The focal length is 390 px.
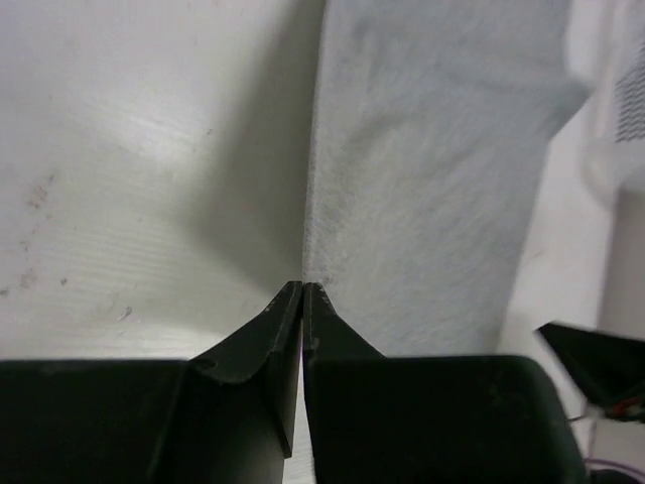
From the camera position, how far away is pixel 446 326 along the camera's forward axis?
0.370 m

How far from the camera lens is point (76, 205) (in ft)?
0.572

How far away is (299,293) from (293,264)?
0.128m

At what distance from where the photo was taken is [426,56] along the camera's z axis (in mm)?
321

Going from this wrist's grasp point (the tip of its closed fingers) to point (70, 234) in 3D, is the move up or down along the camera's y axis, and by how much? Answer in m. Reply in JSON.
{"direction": "up", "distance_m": 0.022}

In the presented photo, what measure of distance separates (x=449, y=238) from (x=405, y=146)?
0.102m

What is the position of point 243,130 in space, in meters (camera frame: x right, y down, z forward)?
(-0.041, -0.067, 0.223)

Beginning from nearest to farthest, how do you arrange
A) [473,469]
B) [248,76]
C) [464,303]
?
1. [473,469]
2. [248,76]
3. [464,303]

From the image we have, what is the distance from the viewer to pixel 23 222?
163mm

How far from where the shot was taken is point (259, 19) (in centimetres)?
22.3

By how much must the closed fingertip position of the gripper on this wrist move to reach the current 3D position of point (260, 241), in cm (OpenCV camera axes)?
(-2.8, -2.0, 8.8)

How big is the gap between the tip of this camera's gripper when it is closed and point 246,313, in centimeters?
9.6

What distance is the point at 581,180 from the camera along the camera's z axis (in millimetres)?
576

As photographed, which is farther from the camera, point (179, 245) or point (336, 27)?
point (336, 27)

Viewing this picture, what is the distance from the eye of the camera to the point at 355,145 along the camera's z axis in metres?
0.278

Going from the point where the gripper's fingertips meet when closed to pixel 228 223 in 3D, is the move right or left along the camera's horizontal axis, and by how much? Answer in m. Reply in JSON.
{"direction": "left", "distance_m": 0.044}

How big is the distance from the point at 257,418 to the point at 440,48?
35.8 cm

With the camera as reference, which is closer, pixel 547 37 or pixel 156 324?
pixel 156 324

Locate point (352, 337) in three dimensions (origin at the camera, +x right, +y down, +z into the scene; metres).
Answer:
(0.009, 0.021, 0.090)

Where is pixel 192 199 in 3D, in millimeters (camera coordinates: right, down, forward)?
(-65, -26, 208)

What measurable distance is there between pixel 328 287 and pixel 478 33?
0.286 metres

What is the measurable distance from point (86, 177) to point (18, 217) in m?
0.031

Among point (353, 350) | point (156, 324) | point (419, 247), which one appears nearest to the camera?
point (353, 350)

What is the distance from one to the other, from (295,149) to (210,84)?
0.064 meters

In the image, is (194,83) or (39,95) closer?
(39,95)

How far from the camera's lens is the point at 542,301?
1.722 feet

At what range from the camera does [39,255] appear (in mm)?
167
